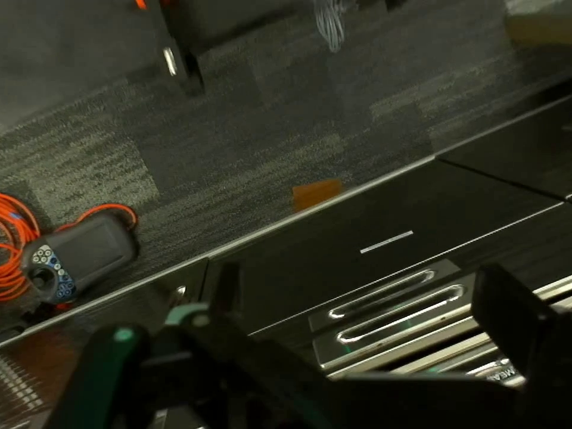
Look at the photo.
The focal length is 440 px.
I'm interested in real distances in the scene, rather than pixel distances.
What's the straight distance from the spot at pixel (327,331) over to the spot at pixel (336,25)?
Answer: Approx. 0.67 meters
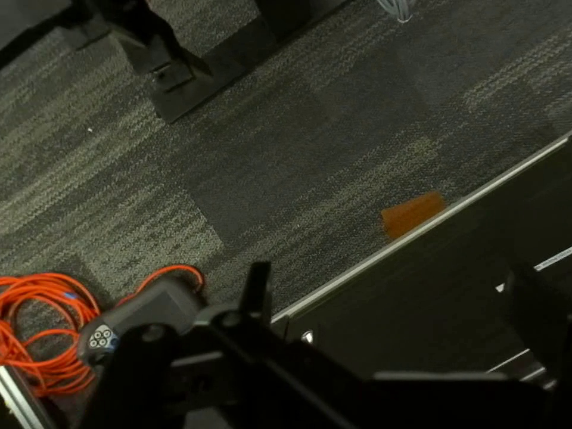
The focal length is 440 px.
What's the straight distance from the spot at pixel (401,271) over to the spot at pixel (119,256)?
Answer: Approx. 0.66 meters
